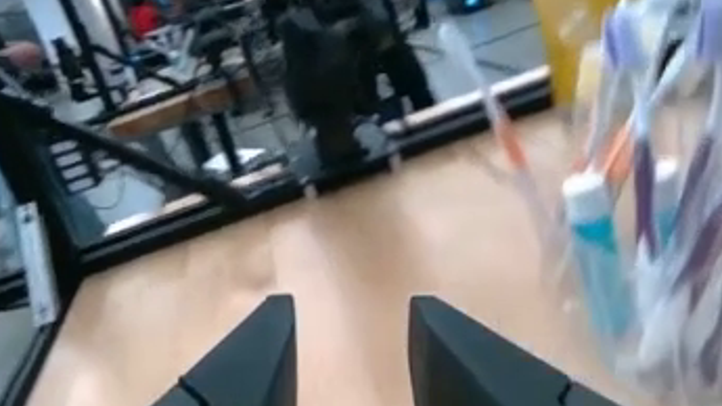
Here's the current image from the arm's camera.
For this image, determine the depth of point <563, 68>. Approximately 76.0 cm.
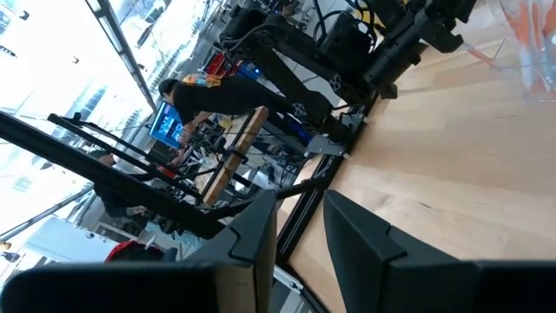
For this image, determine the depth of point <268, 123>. Approximately 213.1 cm.
